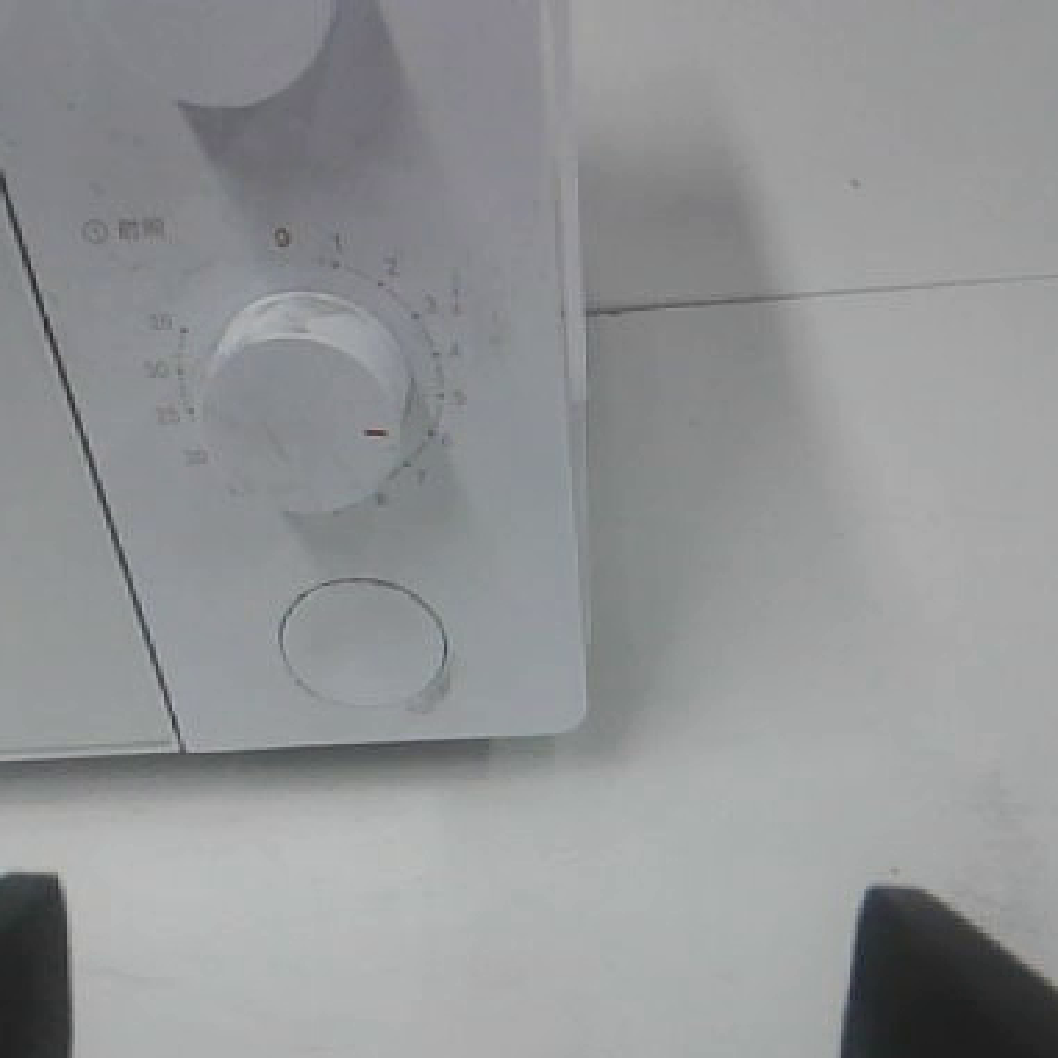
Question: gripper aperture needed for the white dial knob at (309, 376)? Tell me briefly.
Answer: It's about 36 mm across.

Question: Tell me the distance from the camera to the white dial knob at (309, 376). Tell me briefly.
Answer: Maybe 238 mm.

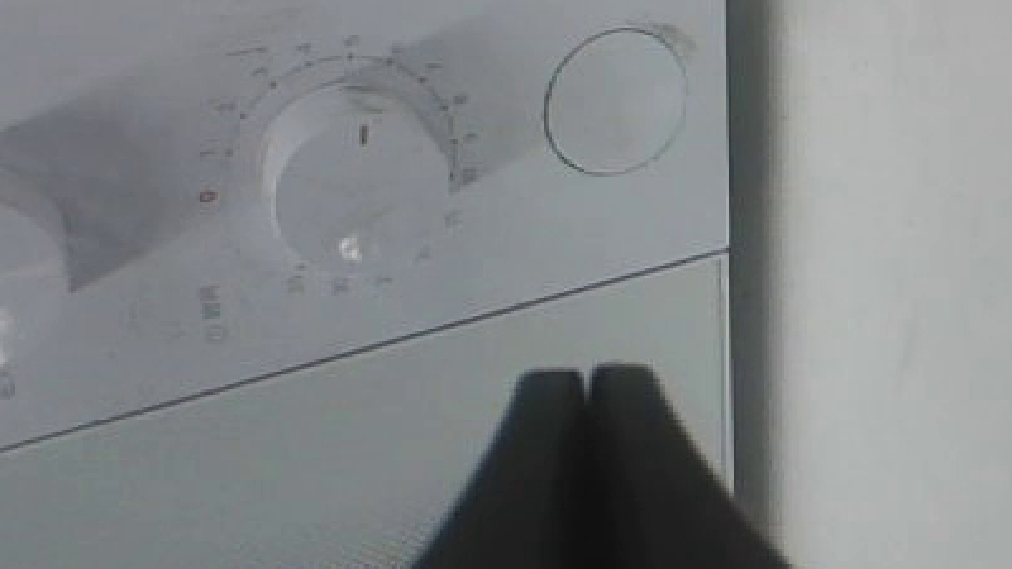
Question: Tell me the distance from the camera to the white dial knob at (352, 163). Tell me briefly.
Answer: Maybe 249 mm.

